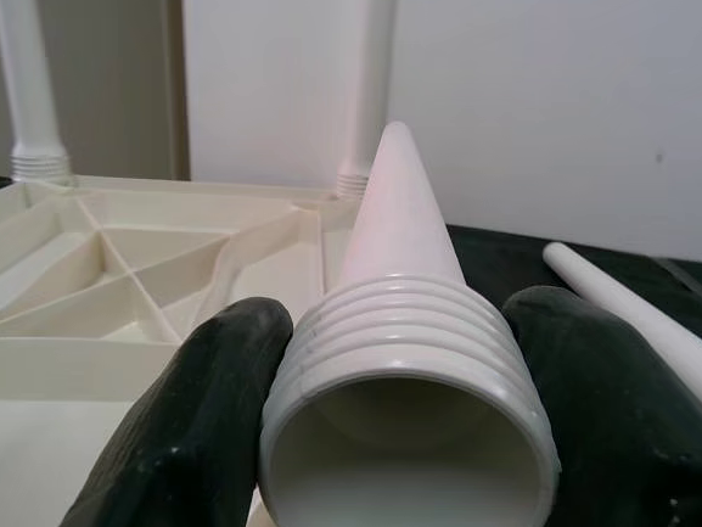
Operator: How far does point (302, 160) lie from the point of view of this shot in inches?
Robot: 18.9 inches.
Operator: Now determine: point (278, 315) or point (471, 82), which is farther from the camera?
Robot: Point (471, 82).
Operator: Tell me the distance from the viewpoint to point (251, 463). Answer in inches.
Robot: 2.6 inches.
